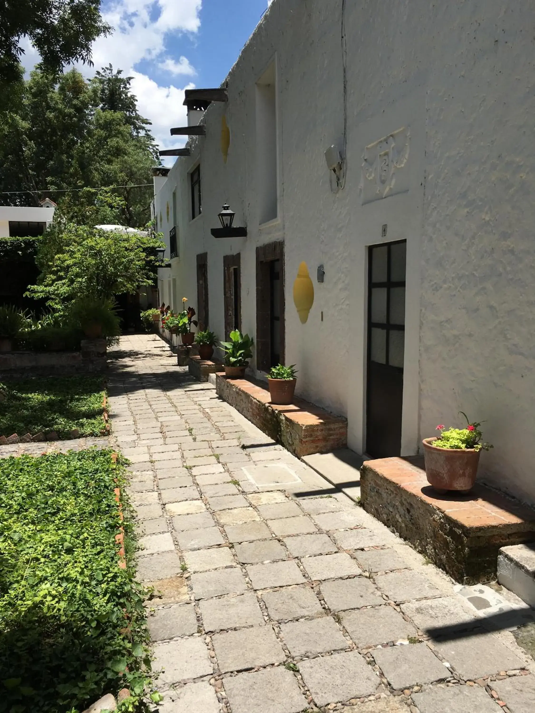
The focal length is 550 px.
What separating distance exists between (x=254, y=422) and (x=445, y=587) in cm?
448

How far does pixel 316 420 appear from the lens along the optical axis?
595 centimetres

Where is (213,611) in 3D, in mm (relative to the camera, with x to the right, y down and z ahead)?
(-298, 1415, 3051)

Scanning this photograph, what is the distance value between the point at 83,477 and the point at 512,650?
3.56m

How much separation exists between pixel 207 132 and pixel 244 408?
22.9 ft

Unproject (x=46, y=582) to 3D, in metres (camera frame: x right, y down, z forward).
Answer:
(-1.21, 1.23, 3.00)

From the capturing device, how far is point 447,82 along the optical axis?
13.0 ft

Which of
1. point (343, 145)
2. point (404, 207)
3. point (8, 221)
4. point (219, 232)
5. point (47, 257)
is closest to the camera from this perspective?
point (404, 207)

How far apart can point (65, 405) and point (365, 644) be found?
662cm

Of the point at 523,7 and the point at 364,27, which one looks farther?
the point at 364,27

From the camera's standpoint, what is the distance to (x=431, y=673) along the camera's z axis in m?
2.51

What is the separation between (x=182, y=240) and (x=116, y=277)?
321 centimetres

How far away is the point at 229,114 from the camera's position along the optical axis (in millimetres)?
10141

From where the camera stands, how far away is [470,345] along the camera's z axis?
3893 mm

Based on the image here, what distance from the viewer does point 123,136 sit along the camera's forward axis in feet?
102

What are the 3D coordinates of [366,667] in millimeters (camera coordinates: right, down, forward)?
(463, 1453, 2568)

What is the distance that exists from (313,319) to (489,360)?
3195 mm

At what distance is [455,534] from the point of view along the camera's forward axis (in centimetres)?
326

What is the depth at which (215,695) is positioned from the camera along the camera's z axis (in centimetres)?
241

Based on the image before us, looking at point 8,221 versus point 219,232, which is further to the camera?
point 8,221

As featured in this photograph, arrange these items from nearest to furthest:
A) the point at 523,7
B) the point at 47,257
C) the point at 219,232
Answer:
the point at 523,7, the point at 219,232, the point at 47,257

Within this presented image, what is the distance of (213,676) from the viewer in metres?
2.53
